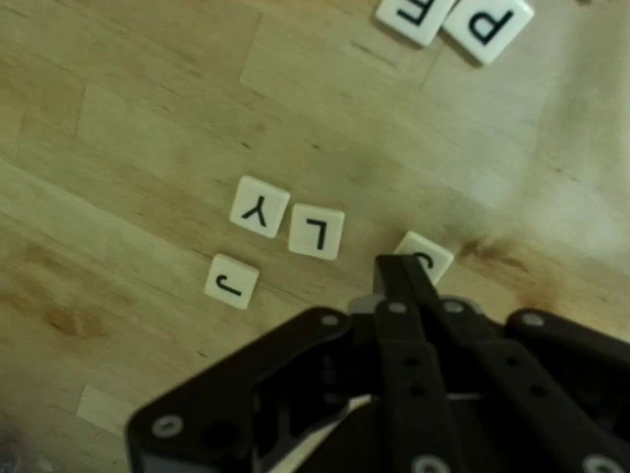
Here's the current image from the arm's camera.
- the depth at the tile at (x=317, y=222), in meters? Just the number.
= 0.174
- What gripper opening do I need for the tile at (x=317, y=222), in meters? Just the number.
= 0.019
